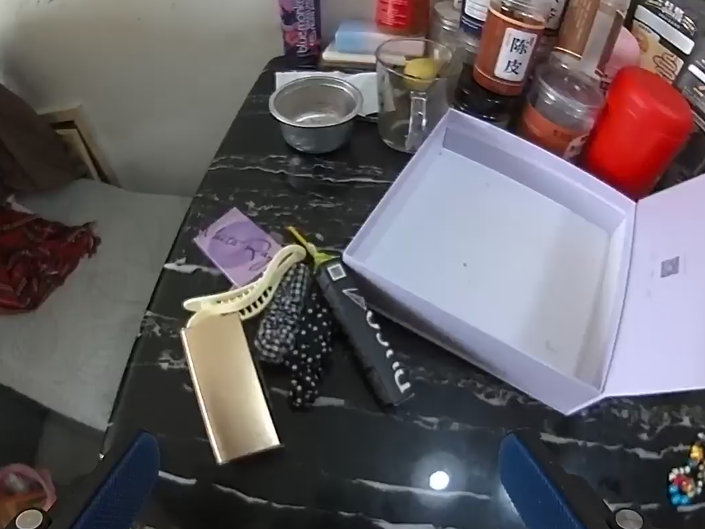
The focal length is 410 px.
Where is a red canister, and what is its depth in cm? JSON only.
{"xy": [646, 120], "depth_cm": 28.6}
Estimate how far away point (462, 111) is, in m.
0.391
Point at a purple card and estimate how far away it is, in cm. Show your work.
Pixel: (231, 242)
Endpoints: (216, 266), (258, 226)
Size in the image = sqrt((258 - 216)^2 + (266 - 226)^2) = 58 px
Actual size: about 5.1 cm
Depth = focal length * actual size / size in the image = 410 * 5.1 / 58 = 36.1 cm
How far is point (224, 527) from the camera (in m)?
0.269
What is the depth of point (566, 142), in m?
0.364
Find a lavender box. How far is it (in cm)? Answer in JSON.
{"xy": [582, 294], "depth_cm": 34.3}
